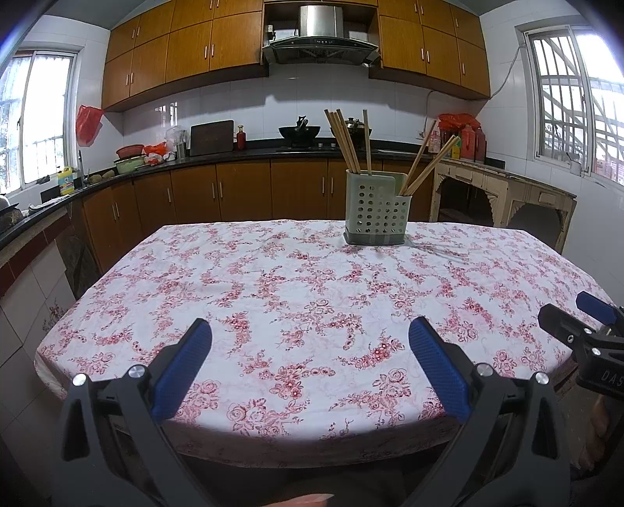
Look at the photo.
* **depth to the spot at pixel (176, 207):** 5 ft
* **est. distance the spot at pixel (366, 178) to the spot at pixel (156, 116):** 8 ft
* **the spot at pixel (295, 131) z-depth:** 5 ft
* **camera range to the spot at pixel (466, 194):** 5 ft
